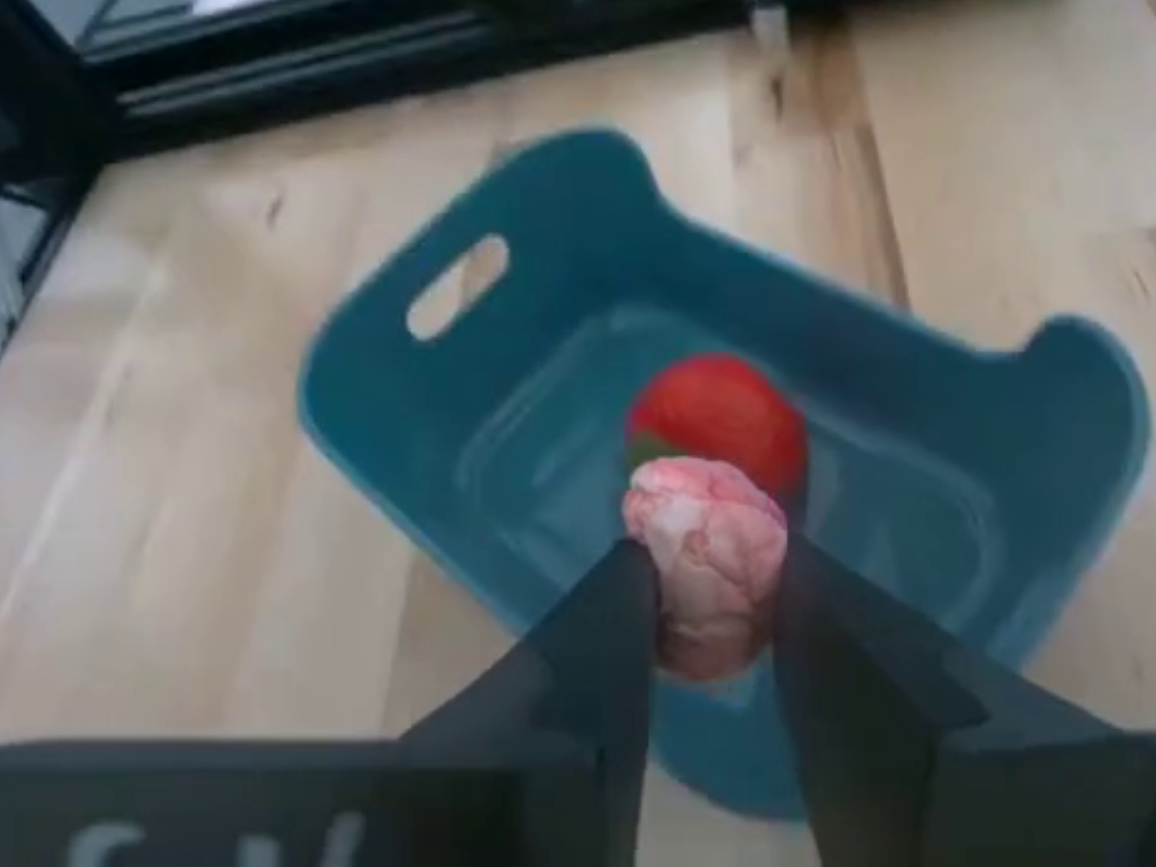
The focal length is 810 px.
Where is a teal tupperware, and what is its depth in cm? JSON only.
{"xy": [976, 444], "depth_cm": 17.7}
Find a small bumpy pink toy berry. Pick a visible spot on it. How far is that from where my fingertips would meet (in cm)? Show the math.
Where the fingertips would meet: pixel (720, 563), depth ≈ 10.9 cm
Small bumpy pink toy berry: pixel (706, 521), depth ≈ 10.6 cm
Ahead = object depth − fingertip depth = 10.6 − 10.9 = -0.3 cm
Right of the fingertips ≈ -0.2 cm
Down from the fingertips ≈ -0.6 cm
Distance = √(ahead² + right² + down²) = √((-0.3)² + (-0.2)² + (-0.6)²) = 0.7 cm
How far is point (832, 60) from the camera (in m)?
0.28
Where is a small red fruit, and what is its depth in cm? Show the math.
Location: (711, 412)
Edge pixels: (638, 400), (806, 442)
Span in the image = √((806 − 638)² + (442 − 400)²) = 173 px
True span ≈ 4.0 cm
Distance = focal length × true span / span in the image = 810 × 4.0 / 173 = 18.7 cm
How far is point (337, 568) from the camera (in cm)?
22.0
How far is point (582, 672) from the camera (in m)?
0.07
